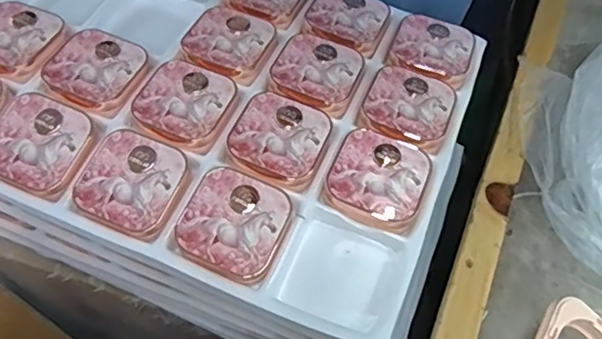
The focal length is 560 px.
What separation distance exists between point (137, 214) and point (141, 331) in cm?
30.1

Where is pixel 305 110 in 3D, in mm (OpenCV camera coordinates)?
(4, -51, 477)

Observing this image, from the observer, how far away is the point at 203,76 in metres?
0.491

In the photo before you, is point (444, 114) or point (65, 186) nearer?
point (65, 186)

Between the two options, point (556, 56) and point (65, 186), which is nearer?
point (65, 186)

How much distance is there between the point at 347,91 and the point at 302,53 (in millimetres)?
58

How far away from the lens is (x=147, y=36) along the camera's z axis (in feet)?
1.791

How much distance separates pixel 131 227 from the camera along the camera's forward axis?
16.63 inches

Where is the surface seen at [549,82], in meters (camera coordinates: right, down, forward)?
(0.233, -0.081, 0.521)

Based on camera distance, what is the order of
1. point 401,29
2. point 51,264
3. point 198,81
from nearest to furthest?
point 198,81
point 401,29
point 51,264

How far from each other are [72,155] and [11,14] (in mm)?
176

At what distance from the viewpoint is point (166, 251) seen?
428mm

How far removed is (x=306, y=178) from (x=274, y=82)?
102mm

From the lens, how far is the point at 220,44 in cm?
51.7

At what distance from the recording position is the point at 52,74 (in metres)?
0.482

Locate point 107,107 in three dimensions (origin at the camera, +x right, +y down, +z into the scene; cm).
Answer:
(-16.7, -5.3, 47.9)

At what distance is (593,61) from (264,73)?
29.9 cm

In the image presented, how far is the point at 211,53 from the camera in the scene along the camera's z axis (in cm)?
51.0

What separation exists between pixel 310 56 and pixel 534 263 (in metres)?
0.264

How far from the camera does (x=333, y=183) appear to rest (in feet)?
1.453

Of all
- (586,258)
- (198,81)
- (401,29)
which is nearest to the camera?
(586,258)

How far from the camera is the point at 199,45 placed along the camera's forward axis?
0.514m

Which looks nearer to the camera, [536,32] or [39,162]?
[39,162]
